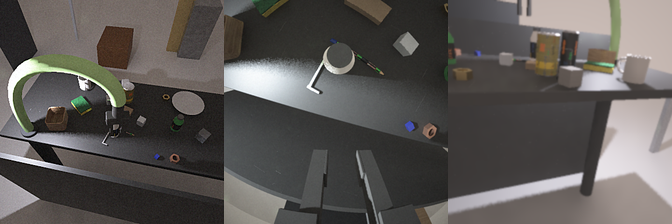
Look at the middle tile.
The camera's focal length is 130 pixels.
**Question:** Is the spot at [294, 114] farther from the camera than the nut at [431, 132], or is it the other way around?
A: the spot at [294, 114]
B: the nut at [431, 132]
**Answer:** A

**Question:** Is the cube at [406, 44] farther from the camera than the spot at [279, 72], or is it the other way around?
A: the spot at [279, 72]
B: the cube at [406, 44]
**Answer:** A

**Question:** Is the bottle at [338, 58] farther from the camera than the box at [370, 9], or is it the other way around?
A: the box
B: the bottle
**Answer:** A

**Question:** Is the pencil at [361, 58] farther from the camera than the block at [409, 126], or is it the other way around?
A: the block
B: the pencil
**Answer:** A

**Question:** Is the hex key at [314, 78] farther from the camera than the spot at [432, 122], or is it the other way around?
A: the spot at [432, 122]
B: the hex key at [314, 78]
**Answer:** A

